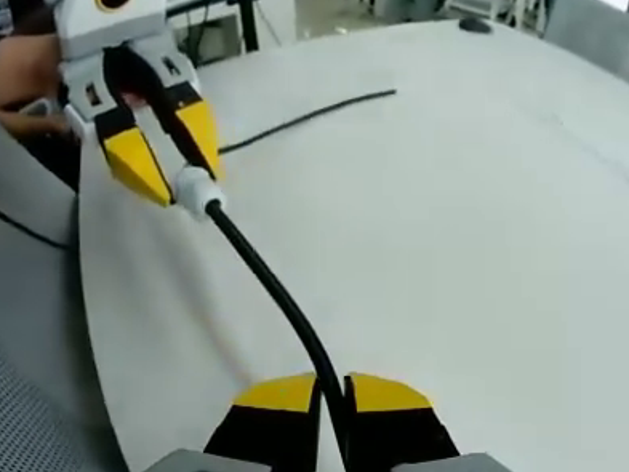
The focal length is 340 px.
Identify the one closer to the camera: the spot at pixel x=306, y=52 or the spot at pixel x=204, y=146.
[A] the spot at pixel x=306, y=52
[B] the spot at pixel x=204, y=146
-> [B]
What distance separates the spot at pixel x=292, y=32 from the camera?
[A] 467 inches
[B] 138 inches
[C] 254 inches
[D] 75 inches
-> [D]
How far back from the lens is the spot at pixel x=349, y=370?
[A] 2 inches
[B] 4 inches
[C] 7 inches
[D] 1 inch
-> [C]
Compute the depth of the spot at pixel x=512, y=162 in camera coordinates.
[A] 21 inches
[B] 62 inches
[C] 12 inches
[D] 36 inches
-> [C]
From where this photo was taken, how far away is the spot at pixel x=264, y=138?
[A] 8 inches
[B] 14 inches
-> [B]
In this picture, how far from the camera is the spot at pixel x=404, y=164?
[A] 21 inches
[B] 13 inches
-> [B]
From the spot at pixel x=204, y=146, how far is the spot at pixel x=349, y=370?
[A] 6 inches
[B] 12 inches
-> [A]
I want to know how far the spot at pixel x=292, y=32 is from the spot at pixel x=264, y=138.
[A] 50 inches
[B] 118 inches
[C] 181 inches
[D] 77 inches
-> [D]
